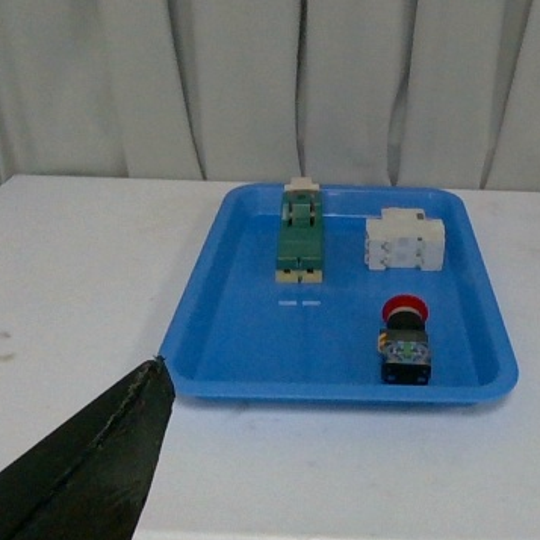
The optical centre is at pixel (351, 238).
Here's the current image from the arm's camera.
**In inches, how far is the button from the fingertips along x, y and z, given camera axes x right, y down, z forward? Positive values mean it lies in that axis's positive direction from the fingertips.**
1.2, 2.2, 13.7

